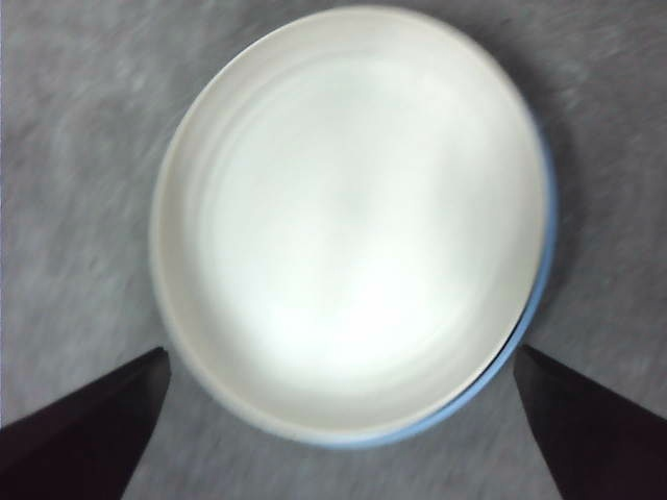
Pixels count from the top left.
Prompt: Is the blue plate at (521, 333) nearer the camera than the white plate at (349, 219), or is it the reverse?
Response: The blue plate

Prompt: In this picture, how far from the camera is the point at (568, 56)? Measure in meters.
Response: Approximately 0.221 meters

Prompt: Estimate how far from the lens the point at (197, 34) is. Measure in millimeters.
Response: Approximately 331 millimeters

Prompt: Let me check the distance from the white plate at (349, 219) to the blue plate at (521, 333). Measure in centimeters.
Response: Approximately 10.6 centimeters

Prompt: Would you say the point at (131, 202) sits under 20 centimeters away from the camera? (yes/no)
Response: No

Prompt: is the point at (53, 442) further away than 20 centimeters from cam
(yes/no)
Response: No

